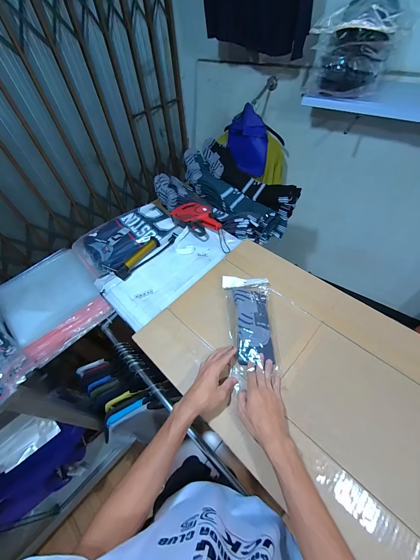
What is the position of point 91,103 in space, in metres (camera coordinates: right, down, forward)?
(-0.722, -1.074, 1.416)

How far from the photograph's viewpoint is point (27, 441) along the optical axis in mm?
625

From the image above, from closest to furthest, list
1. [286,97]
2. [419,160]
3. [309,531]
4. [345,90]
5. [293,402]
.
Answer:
[309,531], [293,402], [345,90], [419,160], [286,97]

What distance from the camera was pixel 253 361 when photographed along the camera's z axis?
54.8cm

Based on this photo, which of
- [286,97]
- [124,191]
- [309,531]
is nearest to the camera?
[309,531]

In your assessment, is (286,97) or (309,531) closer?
(309,531)

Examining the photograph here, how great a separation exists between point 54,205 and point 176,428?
5.695 feet

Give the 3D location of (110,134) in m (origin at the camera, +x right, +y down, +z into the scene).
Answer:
(-0.676, -0.993, 1.582)

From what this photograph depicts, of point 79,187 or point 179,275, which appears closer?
point 179,275

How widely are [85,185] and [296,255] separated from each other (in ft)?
5.346

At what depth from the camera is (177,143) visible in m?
1.953

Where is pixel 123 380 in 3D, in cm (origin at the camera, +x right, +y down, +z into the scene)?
(-30.8, 35.7, 83.0)

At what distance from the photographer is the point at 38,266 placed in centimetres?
96.9

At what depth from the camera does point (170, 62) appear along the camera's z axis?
159.1 centimetres

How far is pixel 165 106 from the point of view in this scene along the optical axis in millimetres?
1736

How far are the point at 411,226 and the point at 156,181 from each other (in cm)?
140.2

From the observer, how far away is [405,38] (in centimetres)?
95.5

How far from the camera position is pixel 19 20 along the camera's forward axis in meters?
1.060

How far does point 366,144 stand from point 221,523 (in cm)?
162.6

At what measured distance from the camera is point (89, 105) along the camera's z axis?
4.649 feet

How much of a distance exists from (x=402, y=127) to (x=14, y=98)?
6.372 ft

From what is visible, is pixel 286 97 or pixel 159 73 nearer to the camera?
pixel 286 97

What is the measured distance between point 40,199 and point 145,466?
69.65 inches
